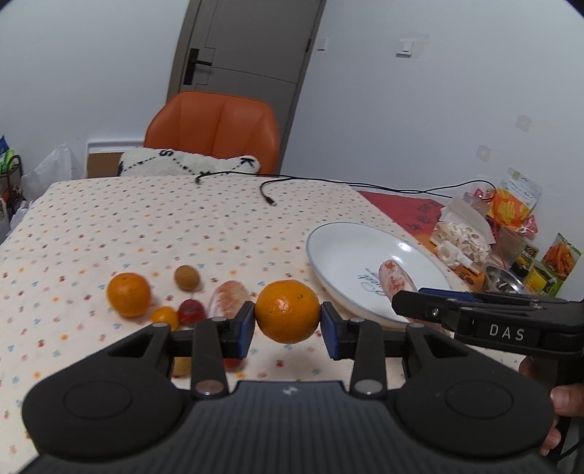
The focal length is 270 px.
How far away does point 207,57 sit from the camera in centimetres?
130.7

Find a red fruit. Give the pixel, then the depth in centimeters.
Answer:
[191,312], 22.2 centimeters

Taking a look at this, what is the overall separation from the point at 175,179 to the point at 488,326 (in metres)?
0.54

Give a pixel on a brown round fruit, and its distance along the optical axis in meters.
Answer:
[186, 277], 0.255 meters

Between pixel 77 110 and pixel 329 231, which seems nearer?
pixel 329 231

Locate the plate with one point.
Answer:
(343, 252)

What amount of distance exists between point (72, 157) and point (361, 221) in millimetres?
1541

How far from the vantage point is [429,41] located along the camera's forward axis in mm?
828

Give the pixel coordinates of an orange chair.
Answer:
(214,131)

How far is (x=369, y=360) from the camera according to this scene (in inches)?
2.90

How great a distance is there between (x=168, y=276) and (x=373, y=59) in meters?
1.42

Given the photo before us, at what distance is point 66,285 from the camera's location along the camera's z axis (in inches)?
8.28

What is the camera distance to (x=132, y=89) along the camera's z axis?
3.970 feet

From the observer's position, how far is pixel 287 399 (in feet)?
0.18

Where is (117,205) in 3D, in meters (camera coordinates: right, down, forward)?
(-0.272, -0.060, 0.363)

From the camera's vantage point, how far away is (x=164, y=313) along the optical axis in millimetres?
208

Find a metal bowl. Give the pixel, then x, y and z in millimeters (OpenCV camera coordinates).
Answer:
[502,279], at (417, 71, 409)

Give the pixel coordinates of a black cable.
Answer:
[269, 200]

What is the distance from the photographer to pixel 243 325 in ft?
0.38

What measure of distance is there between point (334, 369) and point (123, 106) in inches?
67.84

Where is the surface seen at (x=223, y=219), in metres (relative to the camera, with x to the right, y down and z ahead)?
(-0.101, -0.037, 0.407)

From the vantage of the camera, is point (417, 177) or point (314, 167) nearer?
point (417, 177)

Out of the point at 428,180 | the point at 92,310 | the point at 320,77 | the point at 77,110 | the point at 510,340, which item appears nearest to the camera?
the point at 510,340
